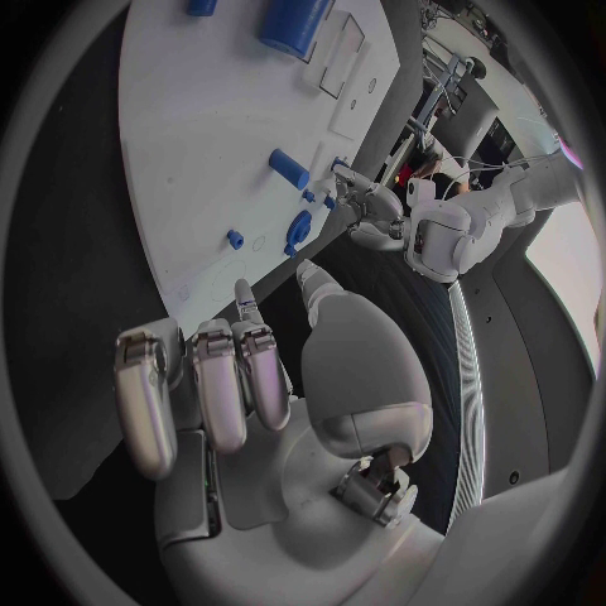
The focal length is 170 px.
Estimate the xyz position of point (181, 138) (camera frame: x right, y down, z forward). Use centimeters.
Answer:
(-6.6, -7.5, 6.6)

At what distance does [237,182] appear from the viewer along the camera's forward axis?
4.78 inches

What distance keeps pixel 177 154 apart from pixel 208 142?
0.022 m

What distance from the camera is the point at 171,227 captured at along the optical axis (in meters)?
0.094

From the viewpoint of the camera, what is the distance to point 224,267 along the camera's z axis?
0.633ft

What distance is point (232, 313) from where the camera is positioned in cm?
29.4

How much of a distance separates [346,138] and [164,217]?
0.277 m

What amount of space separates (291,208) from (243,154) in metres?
0.133

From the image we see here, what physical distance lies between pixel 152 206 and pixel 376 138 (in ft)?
1.629

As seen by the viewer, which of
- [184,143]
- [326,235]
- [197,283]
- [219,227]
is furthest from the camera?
[326,235]

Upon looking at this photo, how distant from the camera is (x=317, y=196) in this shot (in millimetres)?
286

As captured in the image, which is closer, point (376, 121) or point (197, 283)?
point (197, 283)

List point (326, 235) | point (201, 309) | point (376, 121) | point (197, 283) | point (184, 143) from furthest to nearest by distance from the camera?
point (326, 235), point (376, 121), point (201, 309), point (197, 283), point (184, 143)

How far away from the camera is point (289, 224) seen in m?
0.267

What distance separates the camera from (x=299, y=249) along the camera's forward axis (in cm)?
41.0

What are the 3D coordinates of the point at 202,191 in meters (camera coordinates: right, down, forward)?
(-0.067, -0.062, 0.099)

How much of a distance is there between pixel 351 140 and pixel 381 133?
0.697ft

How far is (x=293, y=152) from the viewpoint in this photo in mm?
156

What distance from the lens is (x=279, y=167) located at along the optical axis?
0.132 meters

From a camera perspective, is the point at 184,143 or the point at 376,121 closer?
the point at 184,143

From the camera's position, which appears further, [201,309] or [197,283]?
[201,309]

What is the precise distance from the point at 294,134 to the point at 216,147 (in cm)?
9.1

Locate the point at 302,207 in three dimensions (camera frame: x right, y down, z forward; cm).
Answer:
(0.8, -12.5, 26.7)
